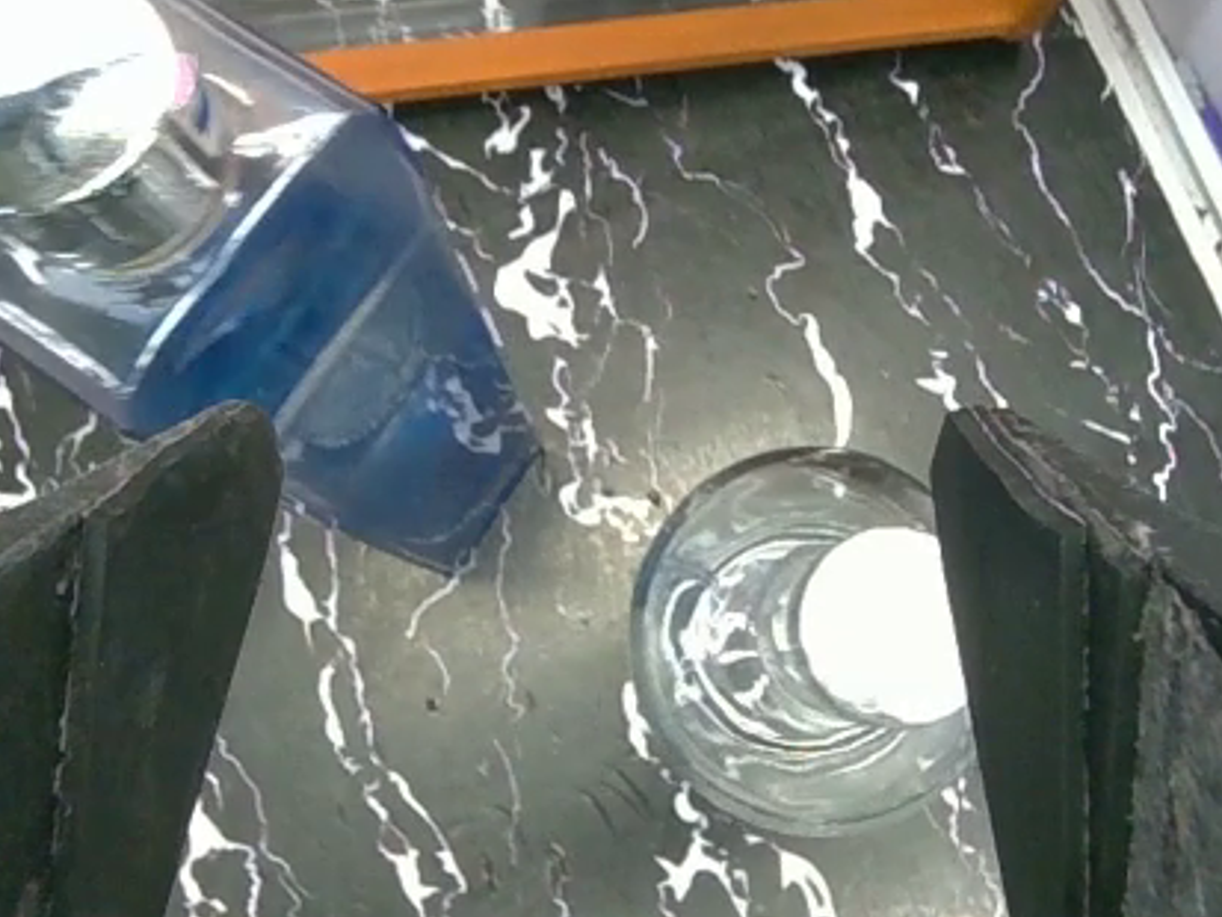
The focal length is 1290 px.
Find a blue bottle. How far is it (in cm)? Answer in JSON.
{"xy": [170, 223], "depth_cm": 16.5}
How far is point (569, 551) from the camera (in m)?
0.442
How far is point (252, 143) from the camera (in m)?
0.177
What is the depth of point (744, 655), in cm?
28.5
